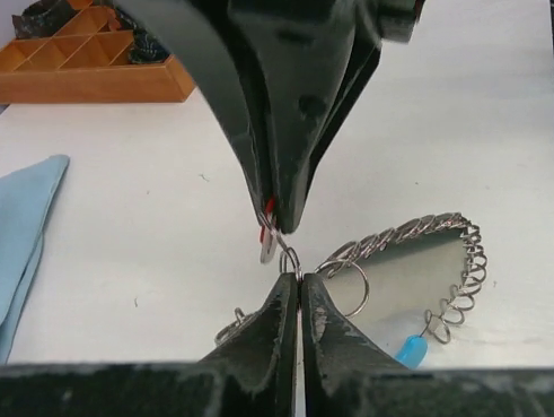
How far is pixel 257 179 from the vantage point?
0.495 feet

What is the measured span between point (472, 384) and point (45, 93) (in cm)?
68.4

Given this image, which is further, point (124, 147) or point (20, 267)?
point (124, 147)

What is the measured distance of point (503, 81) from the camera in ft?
1.32

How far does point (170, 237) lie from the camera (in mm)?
390

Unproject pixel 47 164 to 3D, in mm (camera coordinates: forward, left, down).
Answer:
(508, 254, -49)

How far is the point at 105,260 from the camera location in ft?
1.29

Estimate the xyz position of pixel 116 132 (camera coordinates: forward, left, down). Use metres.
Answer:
(0.530, 0.186, -0.088)

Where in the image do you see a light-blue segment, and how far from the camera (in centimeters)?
(412, 352), 25.8 centimeters

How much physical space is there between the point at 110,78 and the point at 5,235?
0.727 ft

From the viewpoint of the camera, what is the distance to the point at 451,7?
0.51 metres

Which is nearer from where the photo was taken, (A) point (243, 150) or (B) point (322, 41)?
(B) point (322, 41)

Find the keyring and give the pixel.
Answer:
(269, 246)

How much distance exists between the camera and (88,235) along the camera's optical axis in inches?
16.66

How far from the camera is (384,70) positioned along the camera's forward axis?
1.525 ft

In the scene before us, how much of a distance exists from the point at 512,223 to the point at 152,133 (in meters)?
0.38

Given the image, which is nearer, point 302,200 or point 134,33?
point 302,200

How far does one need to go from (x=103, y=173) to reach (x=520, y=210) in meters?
0.41

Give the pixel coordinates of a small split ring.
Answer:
(290, 259)

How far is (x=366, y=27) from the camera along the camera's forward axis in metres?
0.11
